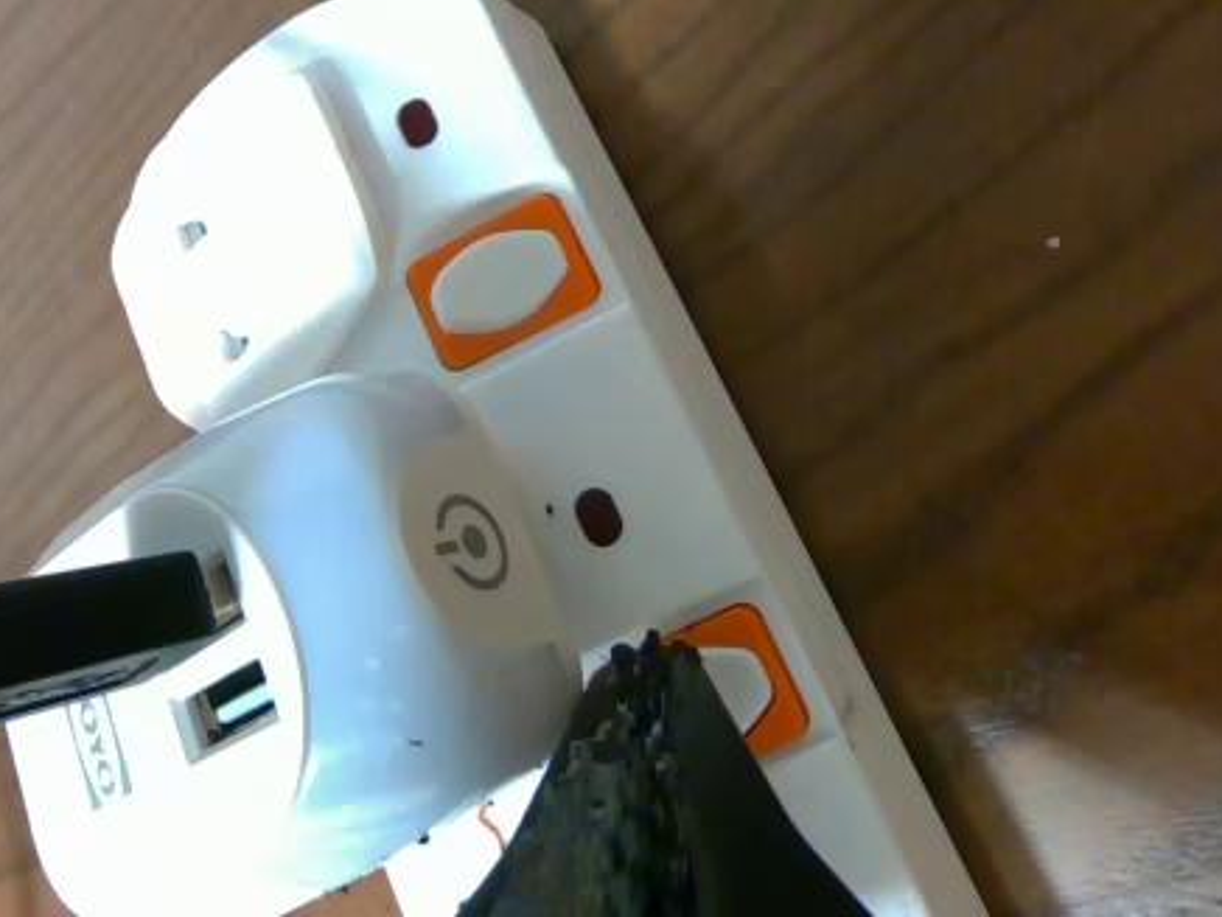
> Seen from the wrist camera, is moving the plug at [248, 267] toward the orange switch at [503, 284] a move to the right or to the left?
right
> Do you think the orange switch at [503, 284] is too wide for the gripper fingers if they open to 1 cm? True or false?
true
